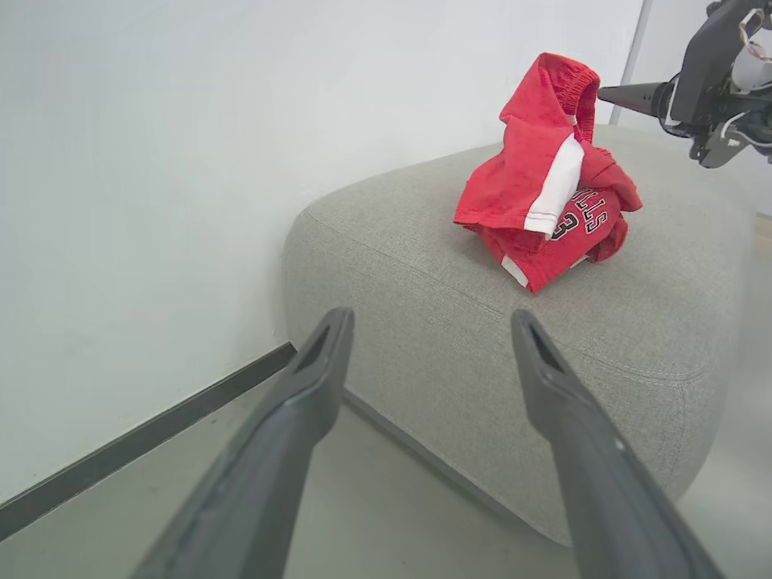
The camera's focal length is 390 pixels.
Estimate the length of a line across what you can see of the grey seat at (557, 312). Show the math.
Physical size ≈ 50.8 cm
Endpoints: (340, 190), (723, 405)
Apparent size = √((723 − 340)² + (405 − 190)²) = 439 px
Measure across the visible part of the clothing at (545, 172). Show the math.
Physical size ≈ 13.4 cm
Endpoints: (501, 151), (624, 211)
Apparent size = √((624 − 501)² + (211 − 151)²) = 137 px
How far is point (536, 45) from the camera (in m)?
0.936
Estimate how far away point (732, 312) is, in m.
0.413
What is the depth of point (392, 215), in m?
0.487
